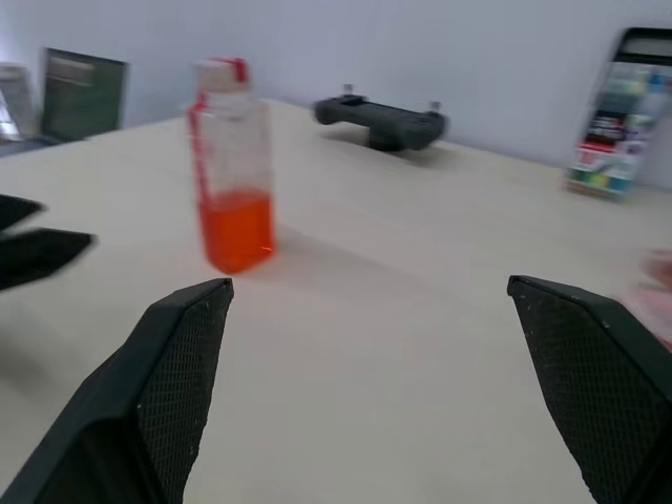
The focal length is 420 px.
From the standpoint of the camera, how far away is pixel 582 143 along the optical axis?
0.516 metres

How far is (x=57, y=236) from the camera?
22.2 cm

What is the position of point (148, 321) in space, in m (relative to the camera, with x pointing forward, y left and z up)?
(0.072, 0.032, -0.012)

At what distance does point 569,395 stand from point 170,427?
72 mm

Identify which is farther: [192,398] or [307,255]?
[307,255]

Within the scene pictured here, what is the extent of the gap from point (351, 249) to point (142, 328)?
1.056ft

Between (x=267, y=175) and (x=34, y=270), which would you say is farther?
(x=267, y=175)

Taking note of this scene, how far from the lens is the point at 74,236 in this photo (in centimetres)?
23.3

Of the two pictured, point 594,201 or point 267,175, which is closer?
point 267,175

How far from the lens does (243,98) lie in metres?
0.306

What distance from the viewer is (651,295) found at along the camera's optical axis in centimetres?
29.3

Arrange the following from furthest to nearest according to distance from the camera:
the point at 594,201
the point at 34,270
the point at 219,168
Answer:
the point at 594,201 → the point at 219,168 → the point at 34,270

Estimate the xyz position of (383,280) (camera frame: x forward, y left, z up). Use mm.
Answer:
(346, -44, -24)

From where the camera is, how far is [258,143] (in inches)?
13.00

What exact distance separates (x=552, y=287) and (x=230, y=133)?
0.882 ft

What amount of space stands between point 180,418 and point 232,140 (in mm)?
271

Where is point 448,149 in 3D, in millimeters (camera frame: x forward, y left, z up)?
(660, -188, 164)

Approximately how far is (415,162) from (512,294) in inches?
20.69

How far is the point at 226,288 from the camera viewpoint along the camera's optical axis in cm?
10.0

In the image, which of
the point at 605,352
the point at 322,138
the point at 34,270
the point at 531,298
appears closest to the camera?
the point at 605,352

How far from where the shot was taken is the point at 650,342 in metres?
0.066

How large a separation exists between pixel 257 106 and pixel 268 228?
103 millimetres

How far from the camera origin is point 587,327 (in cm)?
7.3
